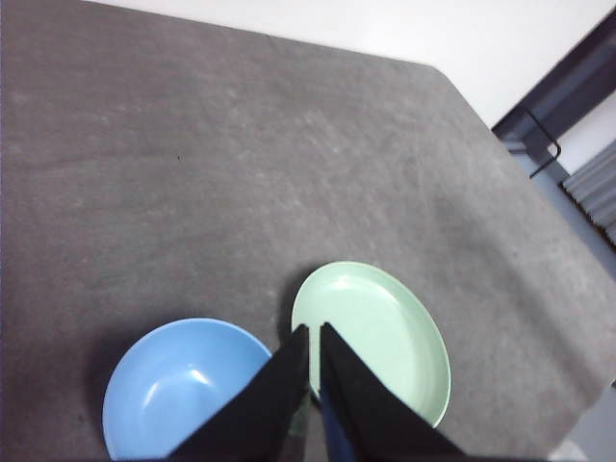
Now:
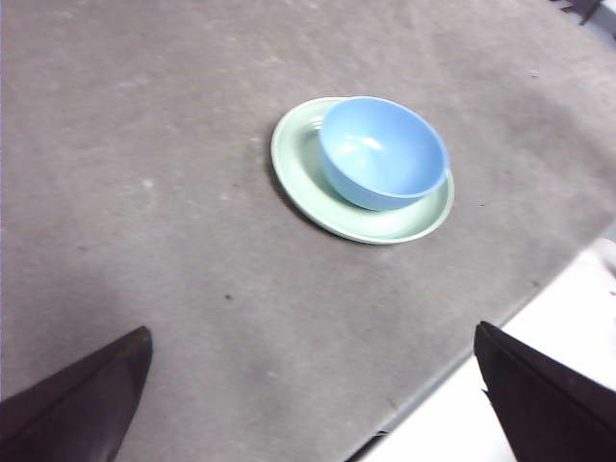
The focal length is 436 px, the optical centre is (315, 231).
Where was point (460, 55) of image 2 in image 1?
[456, 222]
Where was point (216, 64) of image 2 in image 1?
[243, 202]
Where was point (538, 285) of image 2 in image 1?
out of view
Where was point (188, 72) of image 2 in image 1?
[216, 207]
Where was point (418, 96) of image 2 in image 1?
[419, 262]
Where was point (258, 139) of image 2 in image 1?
[274, 293]
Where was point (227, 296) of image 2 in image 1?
out of view
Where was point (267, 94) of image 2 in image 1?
[286, 242]
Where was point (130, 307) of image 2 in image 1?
out of view
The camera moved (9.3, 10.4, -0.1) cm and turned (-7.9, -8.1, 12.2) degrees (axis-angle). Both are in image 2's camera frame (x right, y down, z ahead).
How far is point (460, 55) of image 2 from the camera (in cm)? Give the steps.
Match in image 1: (456, 222)
Lens distortion: small
Without the rotation = (456, 222) rotated by (7.9, 8.1, -12.2) degrees = (518, 120)
Disparity in y = 120 - 55 = 65 px
Pixels from centre = 120 - 231 = -111 px
Depth = (focal length * move down - pixels from centre * move ahead) / disparity = (436 * 10.4 - (-111) * (-0.1)) / 65 = (4534.4 - 11.1) / 65 = 4523.3 / 65 = 69.6 cm
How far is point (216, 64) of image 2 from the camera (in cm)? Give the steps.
Match in image 1: (243, 202)
Lens distortion: small
Without the rotation = (243, 202) rotated by (7.9, 8.1, -12.2) degrees = (293, 151)
Disparity in y = 151 - 64 = 87 px
Pixels from centre = 151 - 231 = -80 px
Depth = (focal length * move down - pixels from centre * move ahead) / disparity = (436 * 10.4 - (-80) * (-0.1)) / 87 = (4534.4 - 8) / 87 = 4526.4 / 87 = 52.0 cm
